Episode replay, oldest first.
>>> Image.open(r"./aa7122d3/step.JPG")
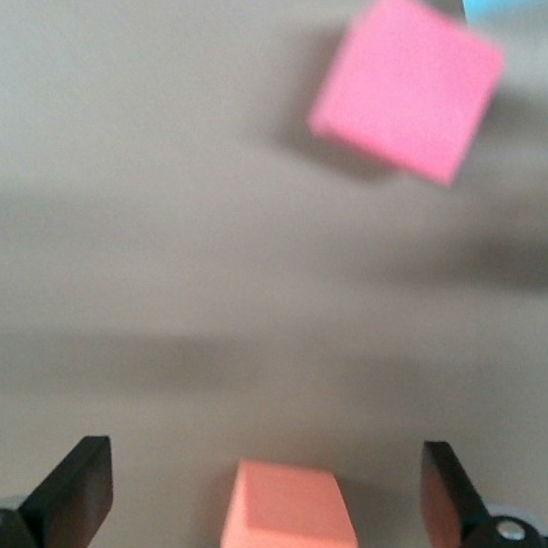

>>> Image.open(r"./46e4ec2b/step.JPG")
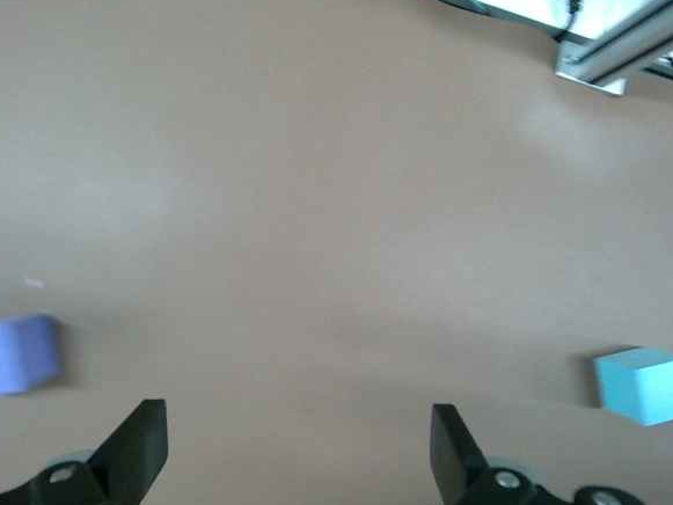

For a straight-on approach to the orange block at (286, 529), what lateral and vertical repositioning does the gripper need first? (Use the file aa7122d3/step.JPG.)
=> 0.1 in to the right; 2.8 in down
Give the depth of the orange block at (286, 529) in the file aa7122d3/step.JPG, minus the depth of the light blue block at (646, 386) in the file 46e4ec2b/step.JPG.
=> -7.8 in
